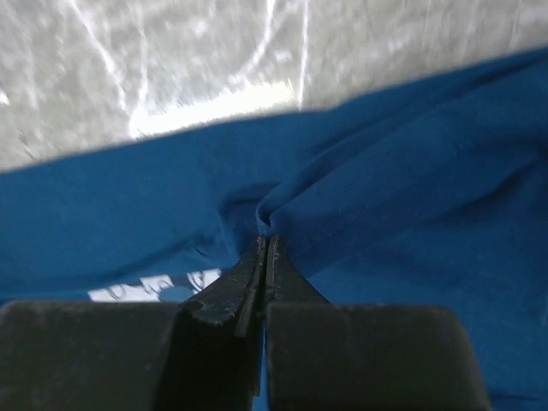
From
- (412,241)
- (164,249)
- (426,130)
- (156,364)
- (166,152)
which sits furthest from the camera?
(164,249)

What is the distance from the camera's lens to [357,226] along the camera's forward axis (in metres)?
0.17

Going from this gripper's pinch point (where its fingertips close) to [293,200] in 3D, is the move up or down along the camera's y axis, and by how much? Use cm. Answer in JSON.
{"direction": "up", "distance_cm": 2.0}

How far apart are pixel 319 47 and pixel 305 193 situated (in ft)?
0.26

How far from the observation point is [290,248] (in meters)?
0.17

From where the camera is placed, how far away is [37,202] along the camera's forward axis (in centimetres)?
24.8

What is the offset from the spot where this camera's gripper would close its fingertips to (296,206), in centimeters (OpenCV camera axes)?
(1.3, -1.7, 2.1)

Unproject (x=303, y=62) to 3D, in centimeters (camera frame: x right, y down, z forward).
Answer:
(1.2, -7.7, 18.2)

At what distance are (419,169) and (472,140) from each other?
0.03 m

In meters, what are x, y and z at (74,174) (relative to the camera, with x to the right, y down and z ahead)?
(-0.145, -0.021, 0.234)

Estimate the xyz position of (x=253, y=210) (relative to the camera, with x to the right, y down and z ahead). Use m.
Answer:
(-0.016, 0.004, 0.204)

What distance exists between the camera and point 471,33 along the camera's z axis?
160mm

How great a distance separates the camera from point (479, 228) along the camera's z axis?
0.18 metres

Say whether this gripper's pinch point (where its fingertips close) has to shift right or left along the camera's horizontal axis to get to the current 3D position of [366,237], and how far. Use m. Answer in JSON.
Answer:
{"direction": "right", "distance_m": 0.050}

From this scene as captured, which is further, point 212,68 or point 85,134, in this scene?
point 85,134

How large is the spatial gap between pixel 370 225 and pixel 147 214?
0.480 feet

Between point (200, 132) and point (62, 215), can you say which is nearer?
point (200, 132)

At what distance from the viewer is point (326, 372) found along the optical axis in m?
0.03

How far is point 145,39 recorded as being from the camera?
0.649ft

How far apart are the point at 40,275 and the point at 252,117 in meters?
0.22

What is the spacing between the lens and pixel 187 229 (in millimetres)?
227

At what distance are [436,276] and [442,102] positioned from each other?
9.8 cm

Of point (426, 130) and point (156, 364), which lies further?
point (426, 130)

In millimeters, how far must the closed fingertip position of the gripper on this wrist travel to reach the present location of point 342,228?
43

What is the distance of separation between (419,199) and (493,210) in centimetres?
4.2

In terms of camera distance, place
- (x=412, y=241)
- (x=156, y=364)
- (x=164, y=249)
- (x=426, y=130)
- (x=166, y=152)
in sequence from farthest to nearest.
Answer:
(x=164, y=249), (x=166, y=152), (x=412, y=241), (x=426, y=130), (x=156, y=364)

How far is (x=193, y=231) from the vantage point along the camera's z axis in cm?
22.7
